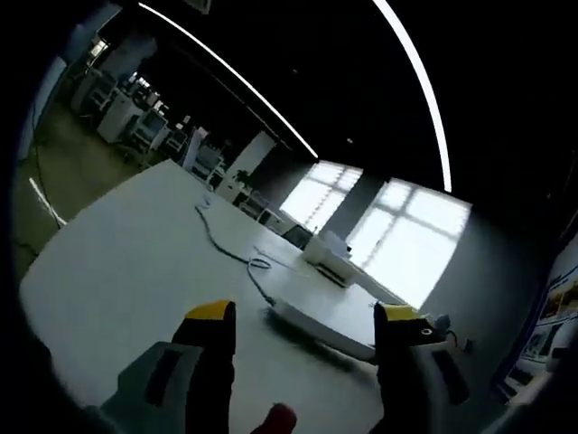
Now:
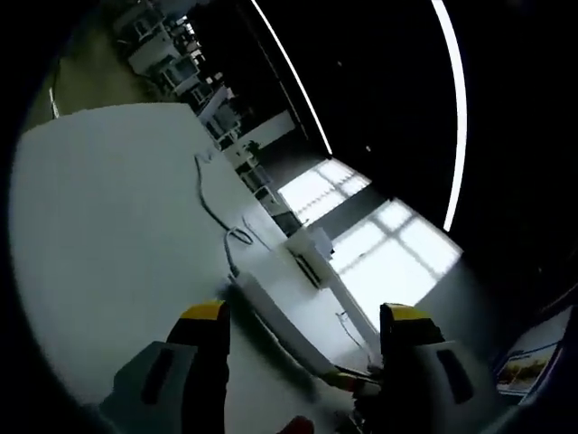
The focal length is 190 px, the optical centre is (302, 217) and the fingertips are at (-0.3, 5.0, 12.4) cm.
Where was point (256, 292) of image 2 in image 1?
[294, 314]
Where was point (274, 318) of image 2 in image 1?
[315, 330]
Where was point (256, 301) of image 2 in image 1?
[296, 321]
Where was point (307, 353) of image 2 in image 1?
[349, 346]
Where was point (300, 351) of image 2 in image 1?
[342, 346]
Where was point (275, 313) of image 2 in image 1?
[315, 325]
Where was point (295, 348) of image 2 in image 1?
[337, 343]
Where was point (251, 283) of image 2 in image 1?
[286, 307]
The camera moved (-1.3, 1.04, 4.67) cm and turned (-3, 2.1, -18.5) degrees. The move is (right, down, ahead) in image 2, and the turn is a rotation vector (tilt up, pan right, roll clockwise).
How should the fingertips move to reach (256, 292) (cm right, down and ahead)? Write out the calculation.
In image 1: (294, 314)
Lens distortion: small
With the camera's turn undone = (294, 314) rotated by (3, -2.1, 18.5) degrees = (259, 294)
Parallax in x = 259 - 256 = 3 px, too small to triangulate
Depth ~ 23.0 cm
Right of the camera ~ -5.9 cm
Down from the camera ~ 9.9 cm
Offset = (right, down, depth) - fingertips = (-5.9, 9.9, 23.0) - (-0.3, 5.0, 12.4) = (-5.6, 4.9, 10.6) cm
Between the fingers? no
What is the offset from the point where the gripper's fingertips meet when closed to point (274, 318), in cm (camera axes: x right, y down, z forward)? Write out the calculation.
In image 1: (315, 330)
Lens distortion: too large to triangulate
Depth ~ 22.1 cm
Right of the camera ~ -3.7 cm
Down from the camera ~ 13.3 cm
Offset = (right, down, depth) - fingertips = (-3.7, 13.3, 22.1) - (-0.3, 5.0, 12.4) = (-3.4, 8.3, 9.7) cm
Between the fingers? no
